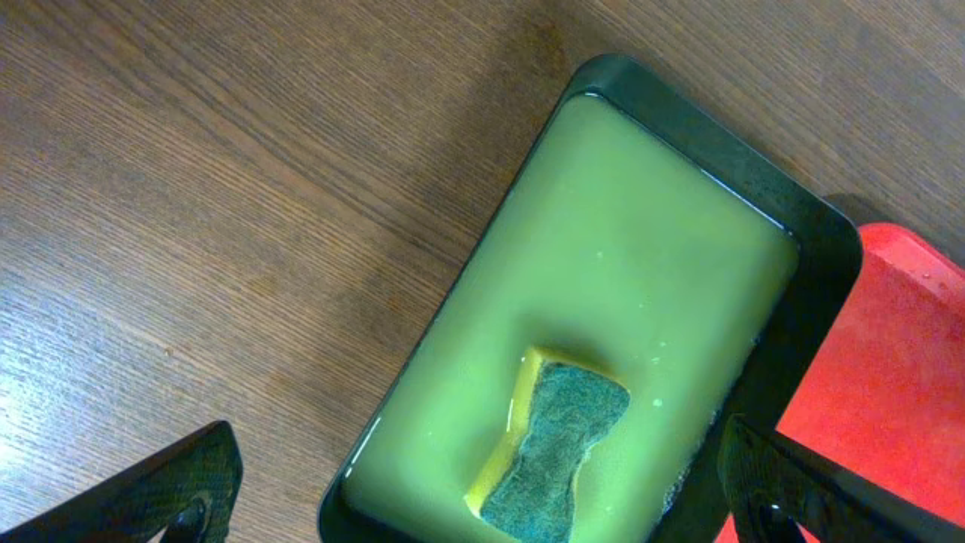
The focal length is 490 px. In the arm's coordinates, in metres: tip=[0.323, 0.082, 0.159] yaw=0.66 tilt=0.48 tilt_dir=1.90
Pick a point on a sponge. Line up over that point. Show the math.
Sponge: at (567, 406)
Going straight down, the gripper lands at: (429, 334)
Error right in the picture ~ 0.068 m
Error up in the picture ~ -0.034 m
Picture right, in the arm's axes = (cos(yaw), sin(yaw)) = (cos(0.66), sin(0.66)) = (0.790, 0.613)
Picture up, in the arm's axes = (-sin(yaw), cos(yaw)) = (-0.613, 0.790)
Move = error right * picture right + error up * picture up = 0.068 * (0.790, 0.613) + (-0.034) * (-0.613, 0.790) = (0.075, 0.015) m
Goal = tip + move = (0.323, 0.082) + (0.075, 0.015) = (0.398, 0.097) m
Length of the move = sqrt(0.075**2 + 0.015**2) = 0.076 m
Lined up already (within 0.02 m)? 0.076 >= 0.02, so no
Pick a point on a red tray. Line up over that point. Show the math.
Red tray: at (876, 409)
Going straight down, the gripper lands at: (429, 334)
Error right in the picture ~ 0.288 m
Error up in the picture ~ -0.054 m
Picture right, in the arm's axes = (cos(yaw), sin(yaw)) = (cos(0.66), sin(0.66)) = (0.790, 0.613)
Picture up, in the arm's axes = (-sin(yaw), cos(yaw)) = (-0.613, 0.790)
Move = error right * picture right + error up * picture up = 0.288 * (0.790, 0.613) + (-0.054) * (-0.613, 0.790) = (0.261, 0.134) m
Goal = tip + move = (0.323, 0.082) + (0.261, 0.134) = (0.584, 0.216) m
Length of the move = sqrt(0.261**2 + 0.134**2) = 0.293 m
Lined up already (within 0.02 m)? 0.293 >= 0.02, so no
